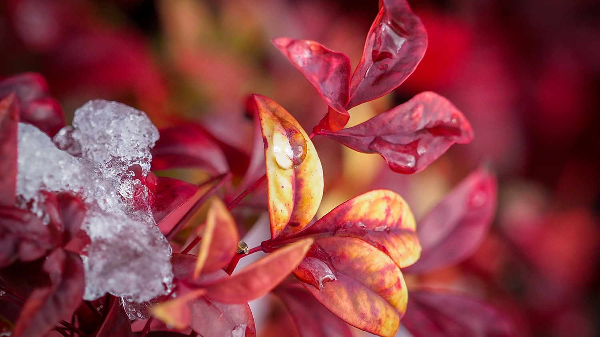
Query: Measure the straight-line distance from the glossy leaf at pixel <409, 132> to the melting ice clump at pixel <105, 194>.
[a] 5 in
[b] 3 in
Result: [b] 3 in
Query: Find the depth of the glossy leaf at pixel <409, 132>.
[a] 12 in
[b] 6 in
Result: [b] 6 in
